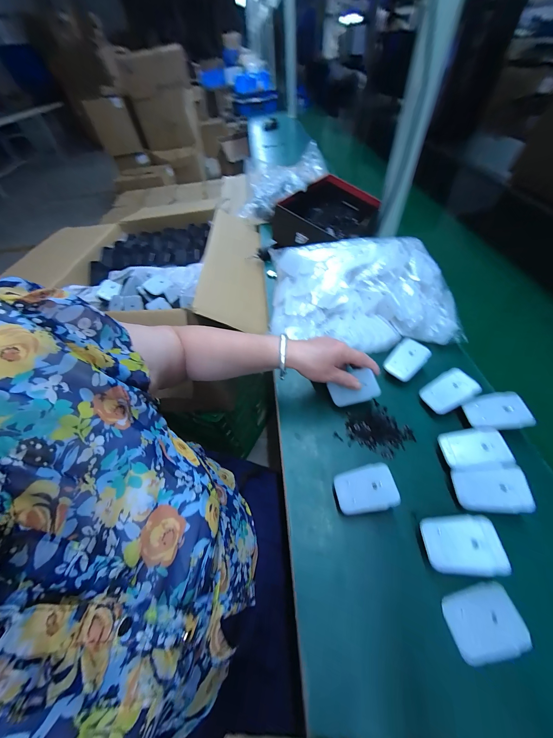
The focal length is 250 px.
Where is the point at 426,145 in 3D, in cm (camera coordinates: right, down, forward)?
(74.3, -110.6, 121.4)

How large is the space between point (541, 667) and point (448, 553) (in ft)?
0.337

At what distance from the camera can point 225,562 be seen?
299 millimetres

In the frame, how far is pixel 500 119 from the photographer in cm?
101.4

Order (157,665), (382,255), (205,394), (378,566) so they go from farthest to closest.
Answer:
(205,394)
(382,255)
(378,566)
(157,665)

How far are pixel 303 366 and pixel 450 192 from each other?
3.725ft

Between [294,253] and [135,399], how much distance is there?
457 mm

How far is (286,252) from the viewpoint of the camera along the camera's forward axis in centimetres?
56.1

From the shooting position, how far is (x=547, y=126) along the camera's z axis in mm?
774

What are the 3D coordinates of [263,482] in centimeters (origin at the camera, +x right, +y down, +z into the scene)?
(-2.5, 21.6, 46.8)

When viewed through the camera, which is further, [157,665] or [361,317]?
[361,317]

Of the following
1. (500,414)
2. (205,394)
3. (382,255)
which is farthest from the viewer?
(205,394)

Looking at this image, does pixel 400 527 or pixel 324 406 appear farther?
pixel 324 406

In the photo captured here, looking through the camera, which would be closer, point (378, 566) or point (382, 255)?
point (378, 566)

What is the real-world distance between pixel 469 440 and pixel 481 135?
4.949 ft

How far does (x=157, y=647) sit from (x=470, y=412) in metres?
0.429

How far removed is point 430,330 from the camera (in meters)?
0.440

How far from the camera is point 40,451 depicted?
160mm

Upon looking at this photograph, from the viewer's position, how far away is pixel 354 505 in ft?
0.966

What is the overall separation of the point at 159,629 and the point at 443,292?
58.1 centimetres

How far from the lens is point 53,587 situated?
145mm

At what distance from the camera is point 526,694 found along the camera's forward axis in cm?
21.3

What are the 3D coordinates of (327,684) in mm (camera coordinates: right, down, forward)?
(48, 298, 232)
